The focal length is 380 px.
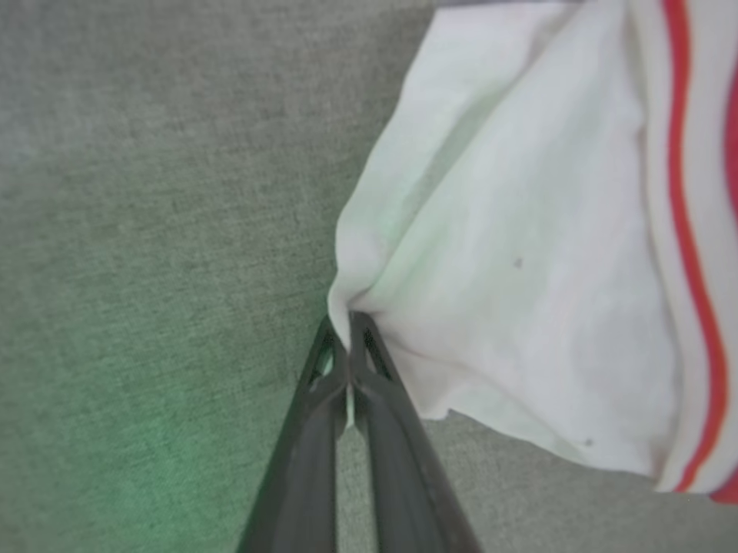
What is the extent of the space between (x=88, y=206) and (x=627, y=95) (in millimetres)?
129

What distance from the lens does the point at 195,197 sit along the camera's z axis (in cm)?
7.7

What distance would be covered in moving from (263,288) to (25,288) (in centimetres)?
4.8

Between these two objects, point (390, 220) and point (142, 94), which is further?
point (390, 220)

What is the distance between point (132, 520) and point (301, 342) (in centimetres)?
6.0

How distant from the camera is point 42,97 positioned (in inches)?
2.71

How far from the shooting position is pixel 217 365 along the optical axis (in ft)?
0.275

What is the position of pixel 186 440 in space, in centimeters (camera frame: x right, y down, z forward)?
(-4.1, 3.8, 8.6)

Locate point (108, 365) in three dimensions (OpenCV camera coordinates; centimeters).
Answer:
(-5.6, 1.9, 7.9)

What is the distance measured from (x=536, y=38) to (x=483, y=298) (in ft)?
0.218

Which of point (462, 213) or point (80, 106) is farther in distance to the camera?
point (462, 213)

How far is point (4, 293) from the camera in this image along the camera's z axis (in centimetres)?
7.3

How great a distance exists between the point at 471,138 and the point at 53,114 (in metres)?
0.092

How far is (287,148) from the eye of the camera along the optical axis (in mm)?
79

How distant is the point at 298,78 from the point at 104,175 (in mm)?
44

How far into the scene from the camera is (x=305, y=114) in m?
0.079

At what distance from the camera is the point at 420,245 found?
9.8cm

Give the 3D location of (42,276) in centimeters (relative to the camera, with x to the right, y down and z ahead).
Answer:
(-6.6, 0.0, 7.4)

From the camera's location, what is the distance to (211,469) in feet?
0.292

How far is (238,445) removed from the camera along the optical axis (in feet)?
0.292

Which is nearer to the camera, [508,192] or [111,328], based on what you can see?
[111,328]
